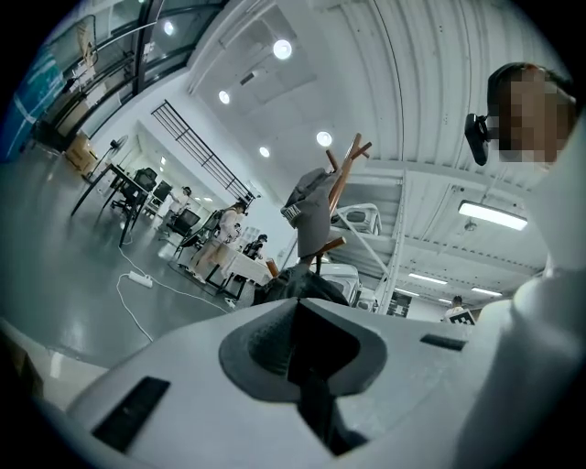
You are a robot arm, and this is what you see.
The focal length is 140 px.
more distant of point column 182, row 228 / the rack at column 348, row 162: point column 182, row 228
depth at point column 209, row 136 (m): 4.08
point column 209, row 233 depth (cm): 198
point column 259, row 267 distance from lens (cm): 227
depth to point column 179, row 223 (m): 2.72
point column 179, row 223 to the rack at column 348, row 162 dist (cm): 371
